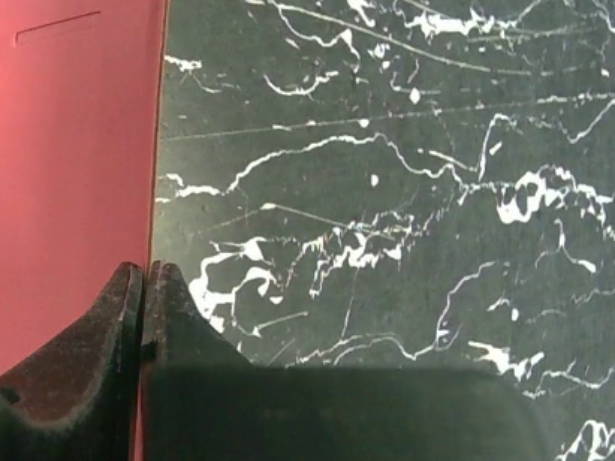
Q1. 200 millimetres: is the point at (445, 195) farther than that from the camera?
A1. Yes

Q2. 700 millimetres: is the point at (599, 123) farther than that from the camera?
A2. No

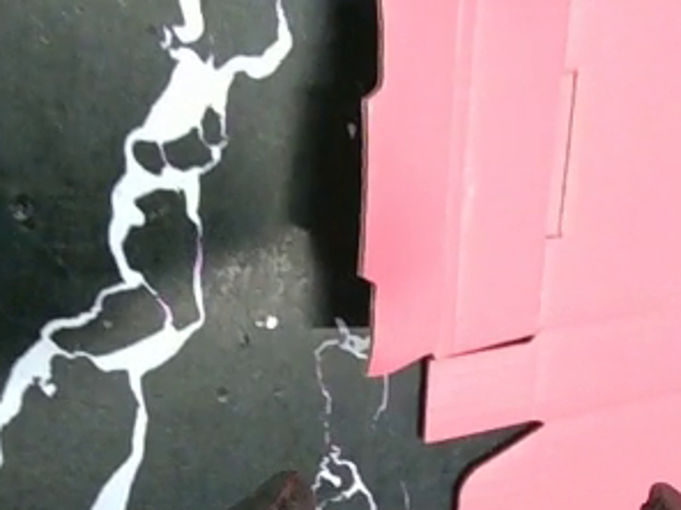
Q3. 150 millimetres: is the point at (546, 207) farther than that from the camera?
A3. Yes

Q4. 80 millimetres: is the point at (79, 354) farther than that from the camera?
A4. Yes

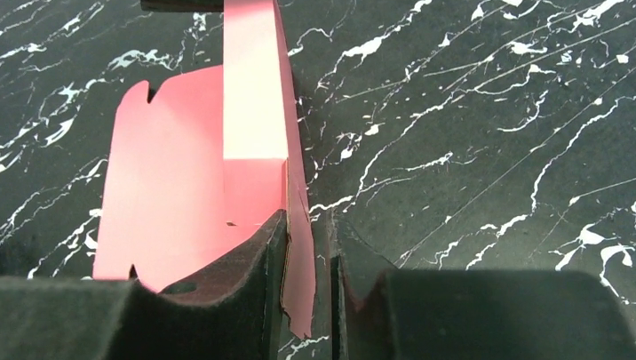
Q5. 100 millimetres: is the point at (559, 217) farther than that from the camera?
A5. Yes

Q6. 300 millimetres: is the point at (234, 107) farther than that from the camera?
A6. No

